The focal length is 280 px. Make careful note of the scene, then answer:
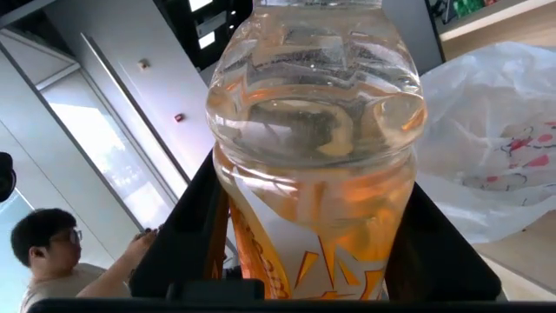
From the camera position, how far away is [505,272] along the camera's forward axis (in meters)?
0.300

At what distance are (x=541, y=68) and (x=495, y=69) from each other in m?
0.052

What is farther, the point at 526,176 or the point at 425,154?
the point at 425,154

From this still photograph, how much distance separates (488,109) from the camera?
0.475 meters

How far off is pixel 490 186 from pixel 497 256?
0.139 metres

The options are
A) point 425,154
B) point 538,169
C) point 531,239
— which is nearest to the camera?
point 531,239

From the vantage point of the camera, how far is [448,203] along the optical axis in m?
0.322

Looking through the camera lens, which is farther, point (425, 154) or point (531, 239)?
point (425, 154)

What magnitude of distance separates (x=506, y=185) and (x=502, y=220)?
16.4 centimetres

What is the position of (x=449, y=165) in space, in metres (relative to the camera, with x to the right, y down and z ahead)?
(0.297, 0.014, 0.483)

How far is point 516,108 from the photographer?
0.449 m

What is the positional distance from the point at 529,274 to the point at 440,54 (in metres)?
0.602

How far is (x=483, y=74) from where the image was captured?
1.441ft

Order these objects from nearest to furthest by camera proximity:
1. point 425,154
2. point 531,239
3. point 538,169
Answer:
point 531,239
point 538,169
point 425,154

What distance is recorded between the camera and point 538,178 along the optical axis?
0.368 meters

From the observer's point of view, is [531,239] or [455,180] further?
[455,180]

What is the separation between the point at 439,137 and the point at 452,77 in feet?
0.327

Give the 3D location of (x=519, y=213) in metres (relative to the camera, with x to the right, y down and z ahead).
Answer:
(0.233, 0.054, 0.270)

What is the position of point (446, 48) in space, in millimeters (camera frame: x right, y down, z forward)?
(436, -280, 722)

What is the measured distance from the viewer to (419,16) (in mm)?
710

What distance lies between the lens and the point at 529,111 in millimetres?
439

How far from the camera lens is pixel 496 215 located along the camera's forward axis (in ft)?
0.913

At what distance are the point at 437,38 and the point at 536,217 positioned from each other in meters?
0.574
